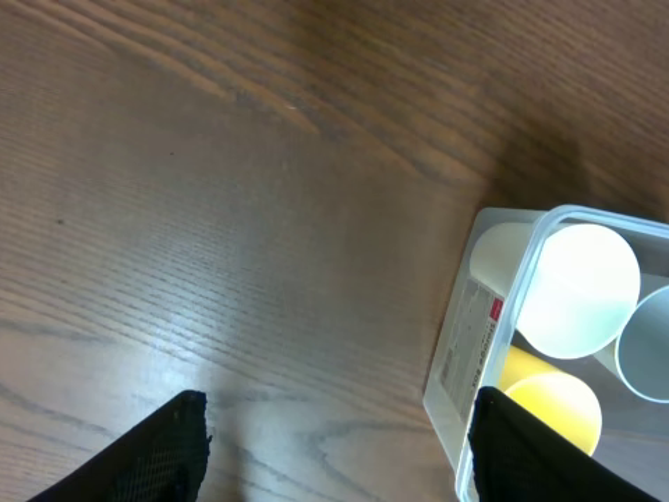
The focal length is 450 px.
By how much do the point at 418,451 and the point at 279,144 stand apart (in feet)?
0.86

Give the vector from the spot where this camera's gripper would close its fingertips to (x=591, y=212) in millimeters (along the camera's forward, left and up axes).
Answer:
(142, -137, 54)

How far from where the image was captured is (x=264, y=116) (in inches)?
11.62

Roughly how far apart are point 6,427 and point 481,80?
0.41 metres

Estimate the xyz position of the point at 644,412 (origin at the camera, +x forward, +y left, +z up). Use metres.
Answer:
(0.389, -0.267, -0.139)

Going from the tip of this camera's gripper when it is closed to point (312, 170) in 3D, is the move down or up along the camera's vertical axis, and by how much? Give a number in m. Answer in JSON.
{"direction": "up", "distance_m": 0.088}

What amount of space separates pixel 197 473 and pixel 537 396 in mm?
239

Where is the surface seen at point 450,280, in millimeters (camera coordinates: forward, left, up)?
(338, -86, -22)

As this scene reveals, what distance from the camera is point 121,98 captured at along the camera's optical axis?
0.919 feet

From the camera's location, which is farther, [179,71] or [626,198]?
[626,198]

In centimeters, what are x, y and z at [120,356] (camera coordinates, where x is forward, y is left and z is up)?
(31.2, 14.9, -7.3)

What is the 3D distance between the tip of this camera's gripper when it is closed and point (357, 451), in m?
0.29

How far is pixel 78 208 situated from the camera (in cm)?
28.9

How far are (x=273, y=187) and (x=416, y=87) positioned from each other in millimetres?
117

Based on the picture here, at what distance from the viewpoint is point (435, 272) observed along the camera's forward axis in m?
0.34

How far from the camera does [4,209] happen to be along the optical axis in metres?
0.28

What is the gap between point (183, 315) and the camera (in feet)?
1.03

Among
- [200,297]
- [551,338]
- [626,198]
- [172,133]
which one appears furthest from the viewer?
[626,198]

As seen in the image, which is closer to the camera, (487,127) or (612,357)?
(612,357)

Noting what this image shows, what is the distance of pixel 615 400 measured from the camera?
382mm

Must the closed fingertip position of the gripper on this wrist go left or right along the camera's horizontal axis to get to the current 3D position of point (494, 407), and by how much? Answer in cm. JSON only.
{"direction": "right", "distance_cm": 3.1}

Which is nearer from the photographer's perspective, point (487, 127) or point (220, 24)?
point (220, 24)

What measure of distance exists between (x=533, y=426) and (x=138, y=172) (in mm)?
280

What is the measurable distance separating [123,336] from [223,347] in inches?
2.70

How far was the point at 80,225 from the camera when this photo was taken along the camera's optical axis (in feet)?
0.96

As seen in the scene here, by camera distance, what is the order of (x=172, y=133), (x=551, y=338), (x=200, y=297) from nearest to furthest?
(x=551, y=338) → (x=172, y=133) → (x=200, y=297)

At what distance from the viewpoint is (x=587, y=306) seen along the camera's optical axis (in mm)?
260
